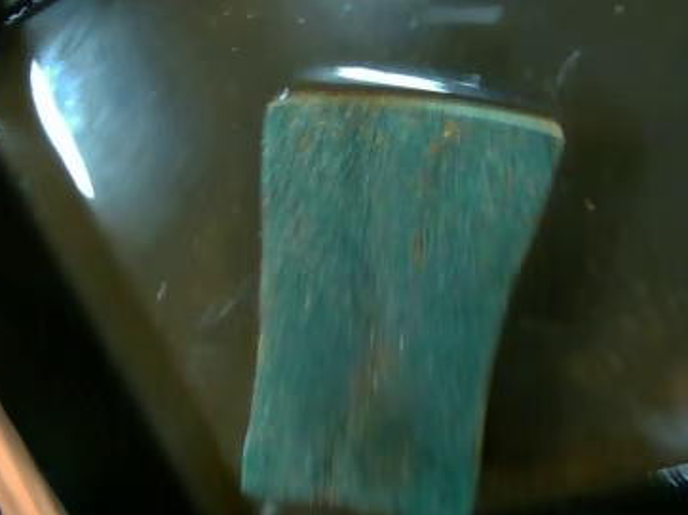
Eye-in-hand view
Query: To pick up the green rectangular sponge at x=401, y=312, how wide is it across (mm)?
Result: 54 mm.
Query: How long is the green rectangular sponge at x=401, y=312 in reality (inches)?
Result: 4.2 in.
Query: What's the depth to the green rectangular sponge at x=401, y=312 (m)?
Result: 0.135 m.
